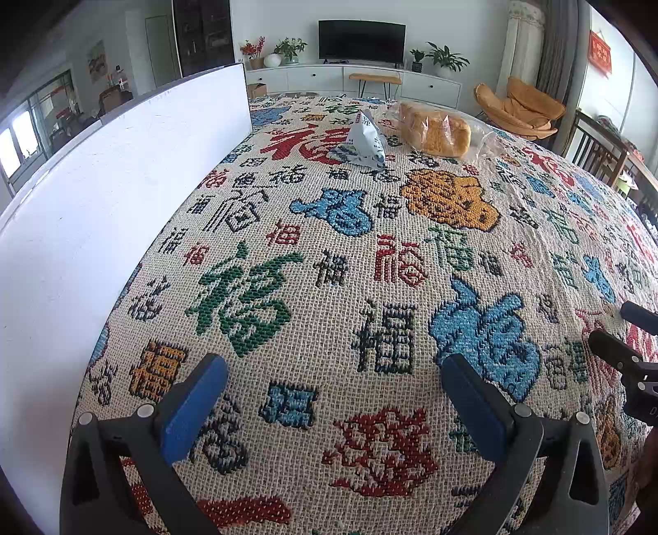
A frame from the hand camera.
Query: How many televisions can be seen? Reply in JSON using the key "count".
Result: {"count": 1}
Query: The TV cabinet located at <318, 80> is less than 300 centimetres from camera, true? Format: JSON
Result: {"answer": true}
Query: Please estimate how far the TV cabinet located at <318, 80> lies from the point at <161, 371>. In cm, please. Format: JSON
Result: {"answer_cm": 278}
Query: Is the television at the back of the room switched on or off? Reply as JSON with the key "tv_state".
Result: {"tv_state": "off"}
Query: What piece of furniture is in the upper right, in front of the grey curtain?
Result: a tan armchair
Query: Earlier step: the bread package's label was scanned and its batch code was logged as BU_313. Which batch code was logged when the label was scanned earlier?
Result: The batch code logged earlier was BU_313.
